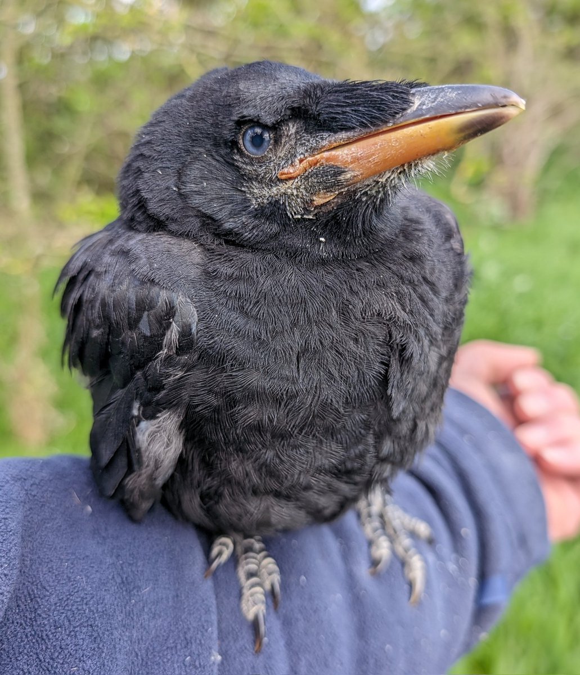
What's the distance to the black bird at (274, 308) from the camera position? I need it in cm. 29.7 centimetres
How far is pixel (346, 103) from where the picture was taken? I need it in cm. 29.2 centimetres
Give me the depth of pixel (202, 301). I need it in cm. 29.6 centimetres
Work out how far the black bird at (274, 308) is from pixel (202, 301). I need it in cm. 2.5 centimetres
